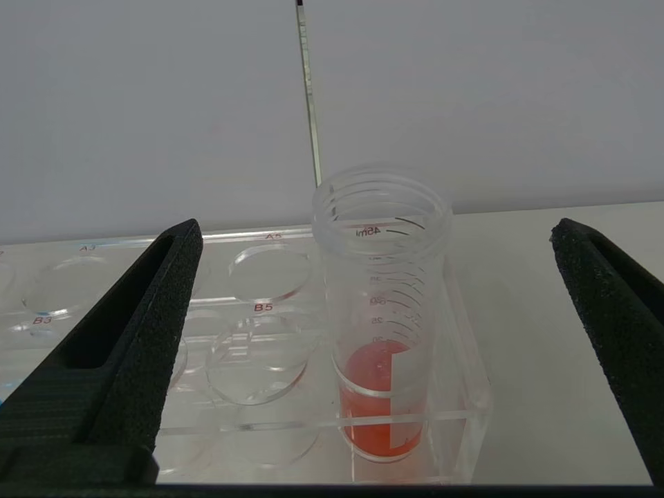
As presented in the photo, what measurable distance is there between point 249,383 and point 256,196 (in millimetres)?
134

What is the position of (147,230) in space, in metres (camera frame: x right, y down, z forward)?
(-0.130, -0.013, 0.318)

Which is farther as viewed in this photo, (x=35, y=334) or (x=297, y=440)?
(x=35, y=334)

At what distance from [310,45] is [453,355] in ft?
0.597

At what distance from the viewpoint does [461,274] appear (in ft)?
0.919

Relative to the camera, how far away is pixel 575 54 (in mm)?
248

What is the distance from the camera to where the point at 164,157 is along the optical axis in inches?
11.06

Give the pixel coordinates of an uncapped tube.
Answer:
(380,326)

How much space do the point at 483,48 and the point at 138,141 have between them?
0.209 meters

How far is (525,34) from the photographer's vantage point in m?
0.239

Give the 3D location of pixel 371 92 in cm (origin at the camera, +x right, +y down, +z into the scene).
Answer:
(2.3, -9.1, 25.9)

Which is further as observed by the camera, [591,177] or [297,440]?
[591,177]

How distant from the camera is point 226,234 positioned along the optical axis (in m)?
0.305

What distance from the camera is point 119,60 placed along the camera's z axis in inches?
9.48

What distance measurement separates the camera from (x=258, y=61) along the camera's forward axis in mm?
244

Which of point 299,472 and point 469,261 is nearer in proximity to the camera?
point 299,472

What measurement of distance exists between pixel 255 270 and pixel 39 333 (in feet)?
0.427

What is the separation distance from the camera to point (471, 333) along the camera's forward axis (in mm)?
243
